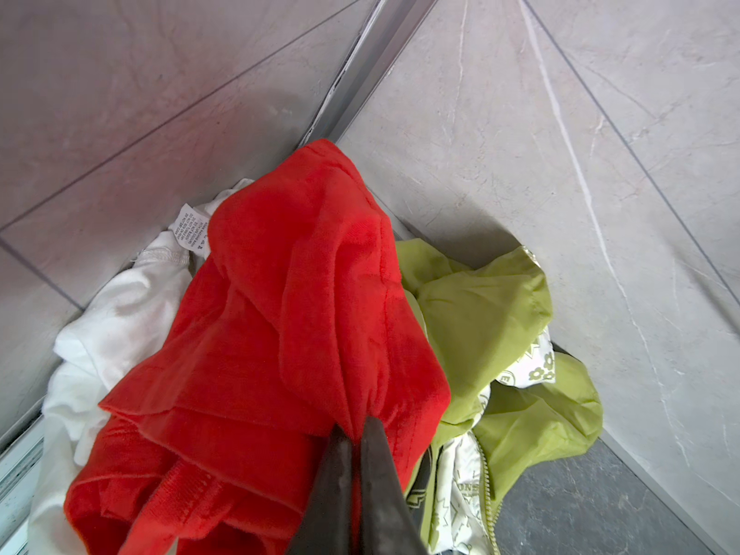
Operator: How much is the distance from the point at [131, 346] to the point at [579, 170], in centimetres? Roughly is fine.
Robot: 38 centimetres
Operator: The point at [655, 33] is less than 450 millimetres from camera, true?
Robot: yes
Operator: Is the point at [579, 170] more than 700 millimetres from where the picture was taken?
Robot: no
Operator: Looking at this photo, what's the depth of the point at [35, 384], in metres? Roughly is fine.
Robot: 0.19 metres
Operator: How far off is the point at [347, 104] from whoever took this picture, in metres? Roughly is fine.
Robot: 0.32 metres
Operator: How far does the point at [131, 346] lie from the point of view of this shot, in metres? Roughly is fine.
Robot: 0.18 metres
